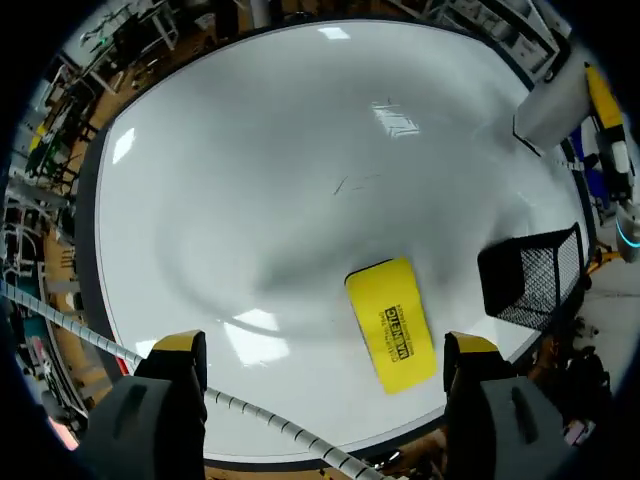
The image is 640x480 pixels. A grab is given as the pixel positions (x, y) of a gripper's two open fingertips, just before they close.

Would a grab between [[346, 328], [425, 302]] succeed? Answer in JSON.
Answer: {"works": true}

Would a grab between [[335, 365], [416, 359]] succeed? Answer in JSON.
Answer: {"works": false, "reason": "finger_hits_object"}

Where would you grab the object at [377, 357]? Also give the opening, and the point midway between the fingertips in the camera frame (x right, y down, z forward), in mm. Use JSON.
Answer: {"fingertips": [[350, 343], [428, 310]], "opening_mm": 72, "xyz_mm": [55, 68, 158]}

